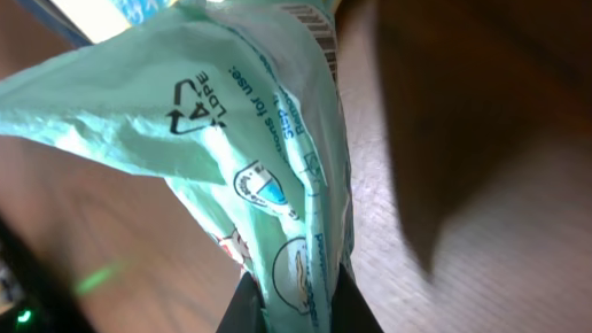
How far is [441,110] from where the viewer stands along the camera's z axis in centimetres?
11.5

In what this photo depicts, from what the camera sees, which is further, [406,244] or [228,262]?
[228,262]

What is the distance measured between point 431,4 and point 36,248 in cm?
47.1

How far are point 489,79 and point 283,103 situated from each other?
0.070m

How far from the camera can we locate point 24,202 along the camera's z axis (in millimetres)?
381

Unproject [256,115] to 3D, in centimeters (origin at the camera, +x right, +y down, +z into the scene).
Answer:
(-0.7, -0.9, 6.4)

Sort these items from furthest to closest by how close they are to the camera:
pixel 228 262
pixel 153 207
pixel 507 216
pixel 153 207 > pixel 228 262 > pixel 507 216

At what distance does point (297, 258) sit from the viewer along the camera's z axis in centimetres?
6.8

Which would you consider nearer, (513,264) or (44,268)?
(513,264)

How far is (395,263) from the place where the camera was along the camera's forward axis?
0.462 ft

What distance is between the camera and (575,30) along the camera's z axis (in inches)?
3.57

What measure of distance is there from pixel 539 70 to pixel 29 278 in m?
0.503

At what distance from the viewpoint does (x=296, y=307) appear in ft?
0.221

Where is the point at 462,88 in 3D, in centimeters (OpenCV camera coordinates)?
(4.8, -2.3, 10.9)

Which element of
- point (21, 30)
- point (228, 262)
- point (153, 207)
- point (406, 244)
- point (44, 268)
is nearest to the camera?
point (406, 244)

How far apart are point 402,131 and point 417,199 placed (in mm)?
24

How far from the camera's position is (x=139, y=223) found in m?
0.248

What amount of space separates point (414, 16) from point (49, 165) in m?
0.320

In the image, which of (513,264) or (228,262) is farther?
(228,262)

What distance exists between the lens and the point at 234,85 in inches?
2.52

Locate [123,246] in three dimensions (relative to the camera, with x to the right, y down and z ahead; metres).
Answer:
(-0.129, 0.060, 0.274)

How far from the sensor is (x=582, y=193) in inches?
3.95

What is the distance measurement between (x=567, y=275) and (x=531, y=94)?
0.174 feet
